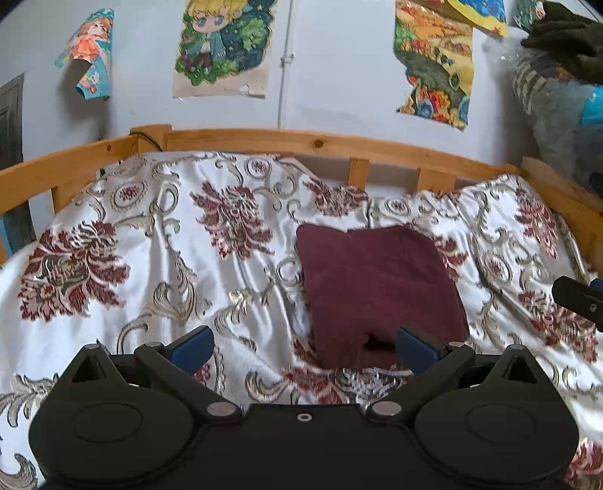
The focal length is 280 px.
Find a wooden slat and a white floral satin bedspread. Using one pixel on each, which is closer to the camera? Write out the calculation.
Wooden slat: at (358, 167), depth ~ 67.1 cm
White floral satin bedspread: at (174, 244), depth ~ 36.1 cm
Depths: 36.1 < 67.1
Closer to the camera: white floral satin bedspread
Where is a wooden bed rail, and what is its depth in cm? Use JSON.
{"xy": [80, 162], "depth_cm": 36.9}
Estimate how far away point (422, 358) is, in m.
0.106
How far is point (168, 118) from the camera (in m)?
0.637
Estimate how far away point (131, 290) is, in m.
0.265
